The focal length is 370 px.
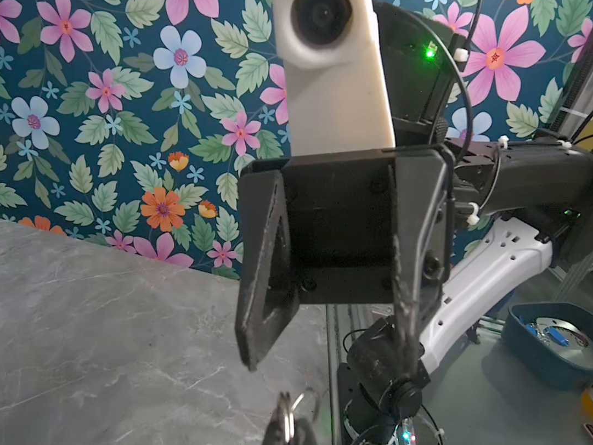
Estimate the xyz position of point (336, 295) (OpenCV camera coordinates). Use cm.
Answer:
(1.9, 3.4, 18.2)

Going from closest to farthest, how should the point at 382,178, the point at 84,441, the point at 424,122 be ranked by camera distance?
the point at 382,178 → the point at 424,122 → the point at 84,441

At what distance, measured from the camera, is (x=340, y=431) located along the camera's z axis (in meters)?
0.474

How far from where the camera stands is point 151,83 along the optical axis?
63.7 centimetres

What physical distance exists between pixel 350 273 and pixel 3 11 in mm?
746

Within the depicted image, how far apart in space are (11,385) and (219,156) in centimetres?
43.5

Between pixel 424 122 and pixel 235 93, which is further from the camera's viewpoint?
pixel 235 93

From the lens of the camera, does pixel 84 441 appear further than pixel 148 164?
No

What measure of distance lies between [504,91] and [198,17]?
512 mm

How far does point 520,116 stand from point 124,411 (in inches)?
28.31

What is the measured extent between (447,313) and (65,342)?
0.485 m

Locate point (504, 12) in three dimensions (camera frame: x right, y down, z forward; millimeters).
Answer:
(316, -298, 571)

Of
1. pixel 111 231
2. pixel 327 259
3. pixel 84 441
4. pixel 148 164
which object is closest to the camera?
pixel 327 259

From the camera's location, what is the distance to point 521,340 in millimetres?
689

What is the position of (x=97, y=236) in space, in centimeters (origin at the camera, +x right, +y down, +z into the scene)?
(-41.2, 2.9, 75.4)

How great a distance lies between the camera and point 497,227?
41.4 cm

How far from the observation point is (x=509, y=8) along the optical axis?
568 mm

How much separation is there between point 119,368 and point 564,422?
68.3 cm

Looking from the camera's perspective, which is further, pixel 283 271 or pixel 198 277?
pixel 198 277

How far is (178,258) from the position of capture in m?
0.768

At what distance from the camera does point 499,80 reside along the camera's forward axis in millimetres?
608

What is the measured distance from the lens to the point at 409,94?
22.3cm

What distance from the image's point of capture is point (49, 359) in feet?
1.500
